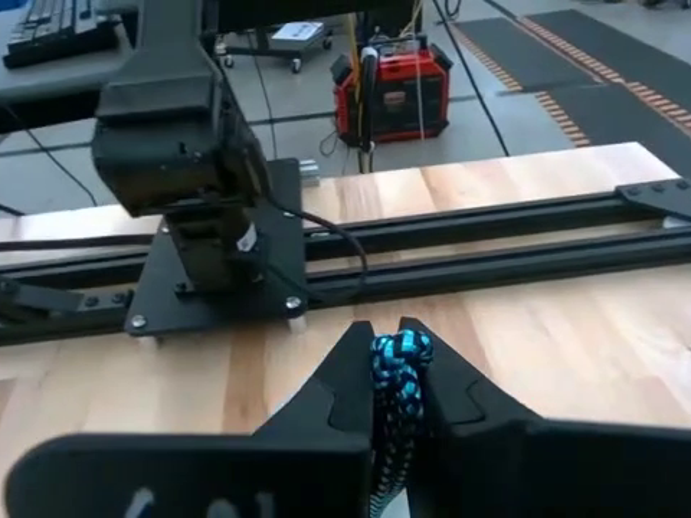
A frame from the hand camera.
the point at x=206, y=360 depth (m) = 0.314
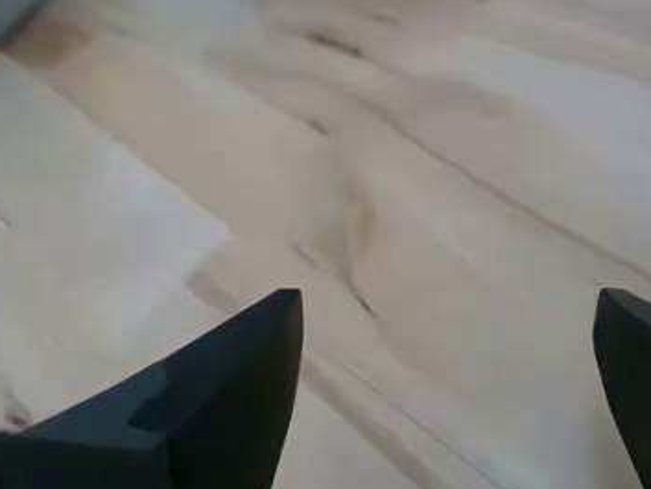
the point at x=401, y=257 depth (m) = 0.159
